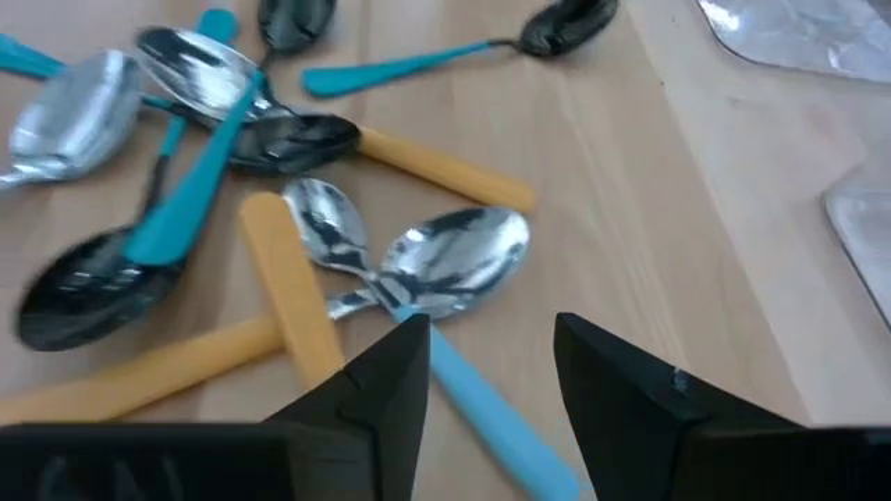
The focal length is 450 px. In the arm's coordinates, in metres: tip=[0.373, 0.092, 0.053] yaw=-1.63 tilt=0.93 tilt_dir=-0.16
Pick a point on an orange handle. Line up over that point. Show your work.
Orange handle: at (308, 331)
Going straight down, the gripper lands at: (454, 394)
Offset right in the picture: about -0.051 m
Offset up in the picture: about 0.016 m
Picture right, in the arm's axes = (cos(yaw), sin(yaw)) = (cos(-1.63), sin(-1.63)) = (-0.059, -0.998)
Picture up, in the arm's axes = (-sin(yaw), cos(yaw)) = (0.998, -0.059)
Move = offset right * picture right + offset up * picture up = -0.051 * (-0.059, -0.998) + 0.016 * (0.998, -0.059) = (0.019, 0.050) m
New position = tip + move = (0.373, 0.092) + (0.019, 0.050) = (0.392, 0.142) m
Length of the move = sqrt(0.019^2 + 0.050^2) = 0.053 m
Lined up before the move (within 0.02 m)? 0.053 >= 0.02, so no
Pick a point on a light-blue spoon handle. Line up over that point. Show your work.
Light-blue spoon handle: at (162, 237)
Going straight down, the gripper lands at: (454, 394)
Offset right in the picture: about -0.109 m
Offset up in the picture: about 0.049 m
Picture right, in the arm's axes = (cos(yaw), sin(yaw)) = (cos(-1.63), sin(-1.63)) = (-0.059, -0.998)
Picture up, in the arm's axes = (-sin(yaw), cos(yaw)) = (0.998, -0.059)
Move = offset right * picture right + offset up * picture up = -0.109 * (-0.059, -0.998) + 0.049 * (0.998, -0.059) = (0.055, 0.106) m
New position = tip + move = (0.373, 0.092) + (0.055, 0.106) = (0.428, 0.198) m
Length of the move = sqrt(0.055^2 + 0.106^2) = 0.119 m
Lined up before the move (within 0.02 m)? 0.119 >= 0.02, so no
